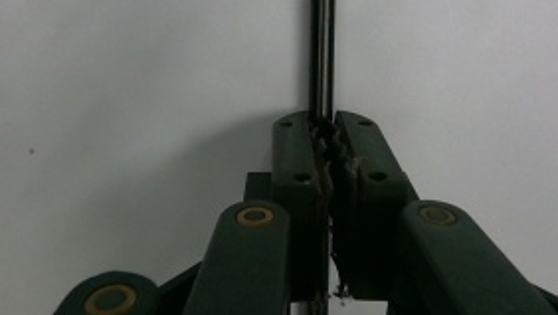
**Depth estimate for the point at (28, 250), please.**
108 mm

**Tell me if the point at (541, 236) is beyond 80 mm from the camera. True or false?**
true

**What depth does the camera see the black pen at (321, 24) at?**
101 mm

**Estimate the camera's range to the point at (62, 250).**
109 mm

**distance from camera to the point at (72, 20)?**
99 mm

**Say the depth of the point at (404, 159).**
112 mm

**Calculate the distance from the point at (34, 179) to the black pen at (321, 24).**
79 mm

